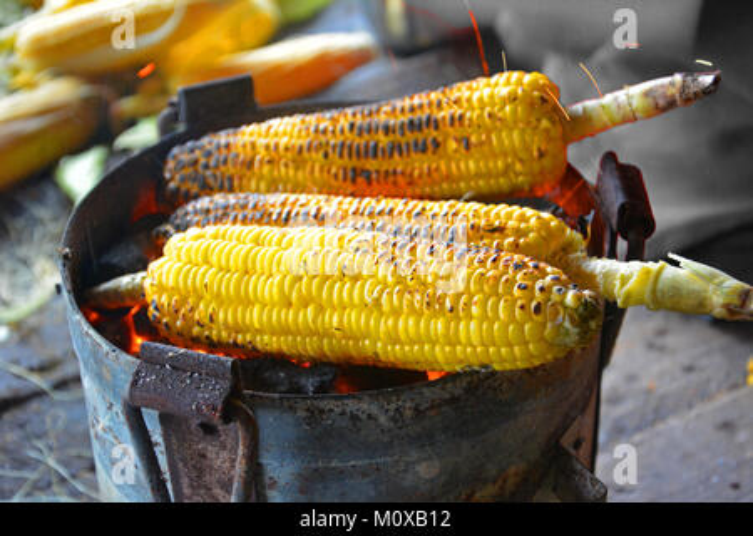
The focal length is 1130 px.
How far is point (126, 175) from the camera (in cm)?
59.4
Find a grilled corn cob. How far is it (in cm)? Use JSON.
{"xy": [422, 143], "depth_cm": 54.6}
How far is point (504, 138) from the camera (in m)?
0.54
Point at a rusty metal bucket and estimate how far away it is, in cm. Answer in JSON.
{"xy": [327, 426], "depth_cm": 43.8}
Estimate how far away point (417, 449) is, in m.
0.45
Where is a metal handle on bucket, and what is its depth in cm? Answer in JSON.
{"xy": [194, 406], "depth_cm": 42.5}
